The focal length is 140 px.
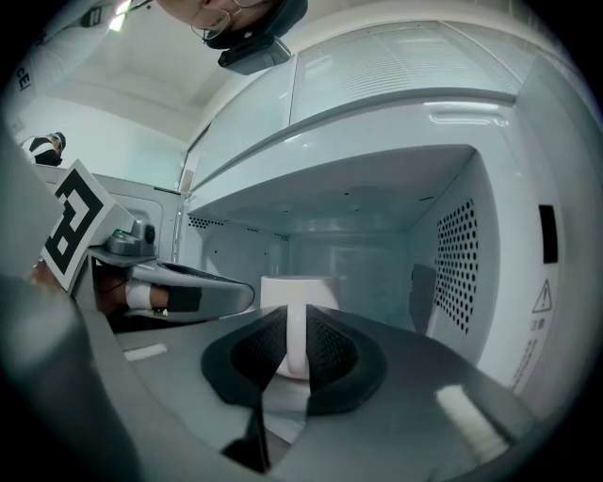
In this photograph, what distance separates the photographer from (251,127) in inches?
28.53

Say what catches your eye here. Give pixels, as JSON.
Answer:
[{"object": "open microwave", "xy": [471, 114]}]

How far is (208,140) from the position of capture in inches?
46.94

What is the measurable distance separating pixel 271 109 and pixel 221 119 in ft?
3.113

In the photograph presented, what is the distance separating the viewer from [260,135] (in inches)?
25.62

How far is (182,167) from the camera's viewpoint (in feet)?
5.923

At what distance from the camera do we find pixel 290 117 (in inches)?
21.11

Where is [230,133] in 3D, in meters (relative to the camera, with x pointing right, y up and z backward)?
(-0.562, 0.839, -0.893)

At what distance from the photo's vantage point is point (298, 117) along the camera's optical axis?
0.511m

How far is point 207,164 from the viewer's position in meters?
1.050

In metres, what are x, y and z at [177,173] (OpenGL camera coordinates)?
(-2.063, 1.099, -1.784)

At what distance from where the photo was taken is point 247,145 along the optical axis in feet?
2.301
